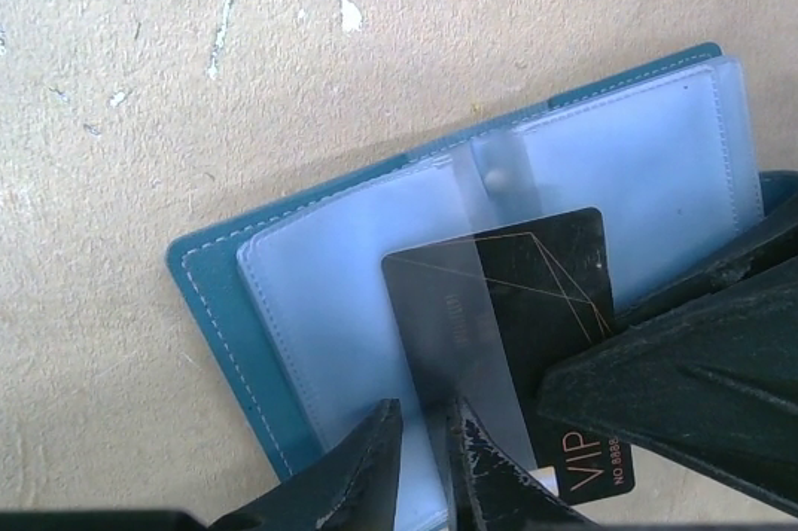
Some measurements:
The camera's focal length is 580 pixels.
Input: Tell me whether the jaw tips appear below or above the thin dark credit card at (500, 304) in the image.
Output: below
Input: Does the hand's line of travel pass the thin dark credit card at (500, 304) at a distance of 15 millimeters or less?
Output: no
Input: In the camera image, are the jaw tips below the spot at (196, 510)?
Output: no
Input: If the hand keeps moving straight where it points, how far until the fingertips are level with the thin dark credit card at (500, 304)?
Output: 1.8 centimeters
